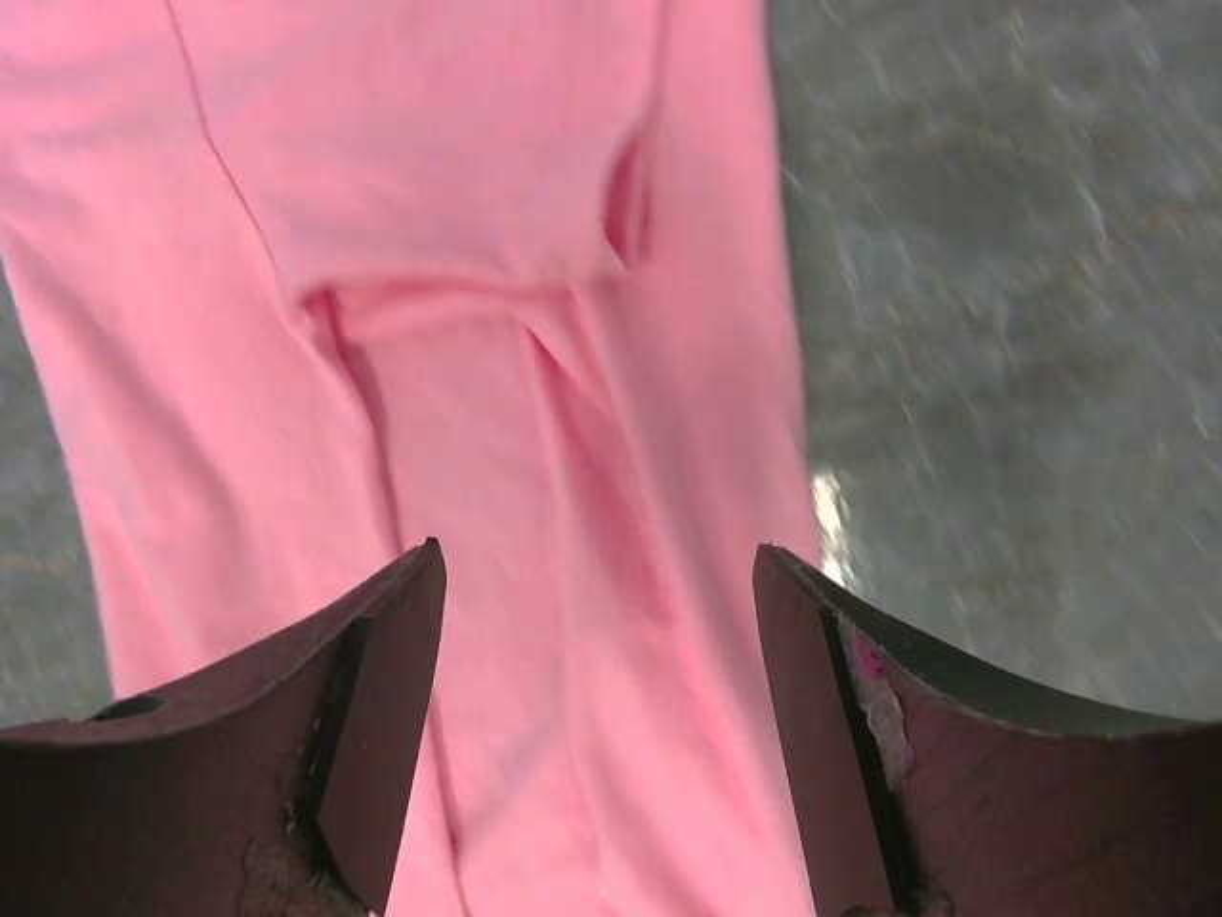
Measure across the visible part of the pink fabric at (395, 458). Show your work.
Real span ≈ 23.4 cm
Edges: (69, 458), (800, 458)
Span in the image = 800 - 69 = 731 px
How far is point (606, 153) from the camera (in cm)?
21.2
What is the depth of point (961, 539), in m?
0.221
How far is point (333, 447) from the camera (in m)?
0.227
